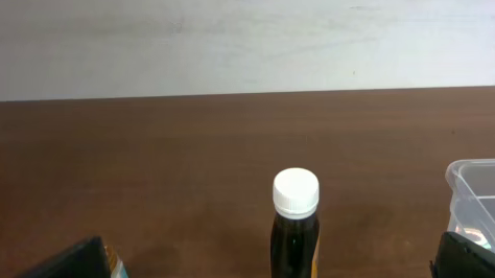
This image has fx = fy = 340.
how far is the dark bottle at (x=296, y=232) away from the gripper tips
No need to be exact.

The distance separating the dark bottle at (x=296, y=232) from the fingertips is 13cm.

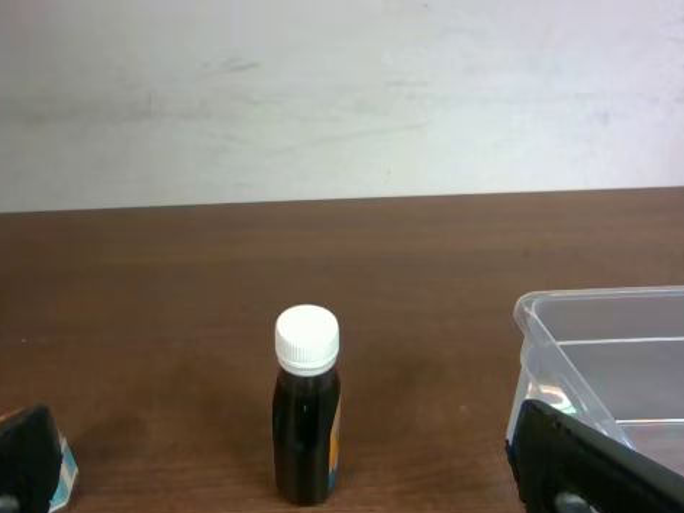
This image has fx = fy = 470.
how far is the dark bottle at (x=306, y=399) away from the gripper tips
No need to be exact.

The distance separating the dark bottle at (x=306, y=399) from the fingertips is 13cm.

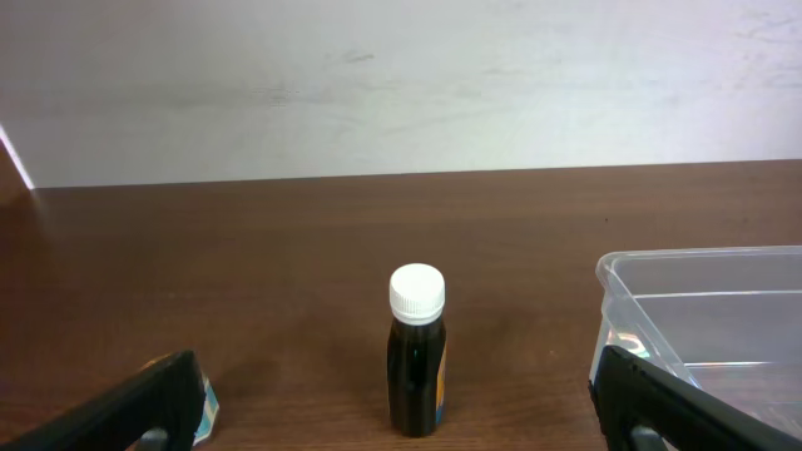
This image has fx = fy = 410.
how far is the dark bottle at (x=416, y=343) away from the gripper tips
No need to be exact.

The distance separating the dark bottle at (x=416, y=343) from the fingertips is 13cm.

